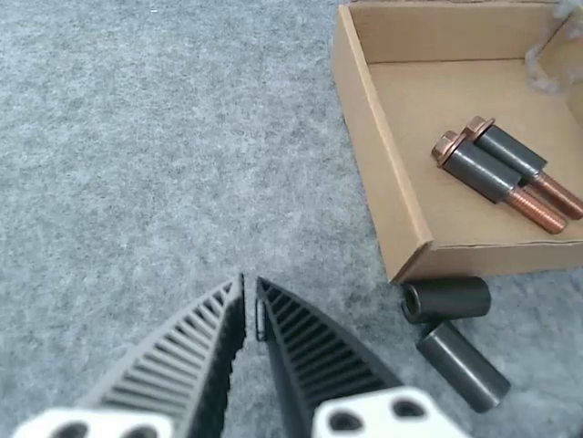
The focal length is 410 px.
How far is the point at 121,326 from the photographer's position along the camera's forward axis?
0.184m

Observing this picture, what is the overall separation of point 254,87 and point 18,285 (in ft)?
0.538

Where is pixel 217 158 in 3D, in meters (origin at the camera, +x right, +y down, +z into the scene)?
(-0.040, -0.035, 0.224)

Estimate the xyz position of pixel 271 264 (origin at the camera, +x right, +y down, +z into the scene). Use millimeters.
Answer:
(-10, 21, 200)

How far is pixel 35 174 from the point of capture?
216mm

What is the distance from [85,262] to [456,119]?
228 mm

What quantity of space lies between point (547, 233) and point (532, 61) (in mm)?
136

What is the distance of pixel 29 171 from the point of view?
0.711 feet

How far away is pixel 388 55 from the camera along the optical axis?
27.6cm

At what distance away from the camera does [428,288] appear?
0.584ft

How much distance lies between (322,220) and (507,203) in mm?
104

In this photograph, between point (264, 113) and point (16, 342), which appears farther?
point (264, 113)

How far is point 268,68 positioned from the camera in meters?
0.262

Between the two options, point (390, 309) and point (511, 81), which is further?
point (511, 81)

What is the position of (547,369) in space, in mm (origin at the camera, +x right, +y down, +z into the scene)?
(112, 64, 180)

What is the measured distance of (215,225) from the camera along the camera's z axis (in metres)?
0.209

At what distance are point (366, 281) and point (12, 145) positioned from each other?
0.201m

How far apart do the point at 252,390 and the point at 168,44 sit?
0.722 feet

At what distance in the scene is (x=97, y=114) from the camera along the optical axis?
0.232m

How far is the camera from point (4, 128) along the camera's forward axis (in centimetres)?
22.7
